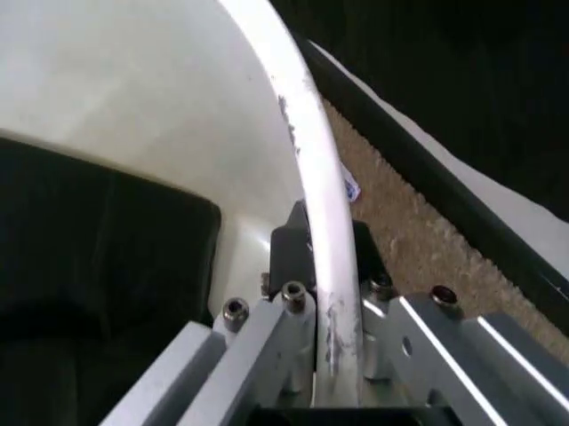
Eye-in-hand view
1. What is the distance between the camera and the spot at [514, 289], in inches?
About 11 inches.
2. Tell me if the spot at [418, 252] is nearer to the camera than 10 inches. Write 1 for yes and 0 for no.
0
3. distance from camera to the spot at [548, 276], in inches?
Around 10 inches.
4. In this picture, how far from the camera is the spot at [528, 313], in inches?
11 inches, roughly.
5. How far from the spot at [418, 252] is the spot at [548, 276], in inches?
Best guess: 4 inches.
